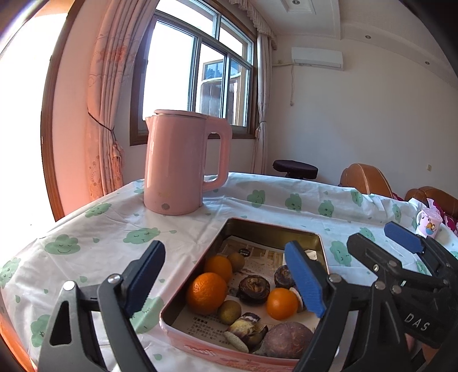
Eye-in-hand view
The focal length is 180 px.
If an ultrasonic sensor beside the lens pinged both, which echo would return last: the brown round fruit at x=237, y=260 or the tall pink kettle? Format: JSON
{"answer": "the tall pink kettle"}
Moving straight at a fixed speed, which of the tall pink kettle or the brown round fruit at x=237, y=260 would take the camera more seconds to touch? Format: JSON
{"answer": "the tall pink kettle"}
